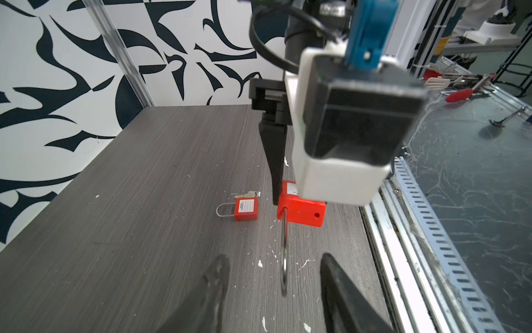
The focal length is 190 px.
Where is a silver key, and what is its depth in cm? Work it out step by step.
Location: (252, 193)
Edge pixels: (235, 195), (257, 193)
Apparent size = sqrt((257 - 235)**2 + (195 - 193)**2) = 22 px
Physical size ~ 5.2 cm
Distance from the camera = focal length * physical size / apparent size = 190 * 5.2 / 22 = 44.9 cm
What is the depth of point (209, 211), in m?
0.397
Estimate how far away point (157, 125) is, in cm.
64.3
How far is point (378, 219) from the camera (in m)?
0.361
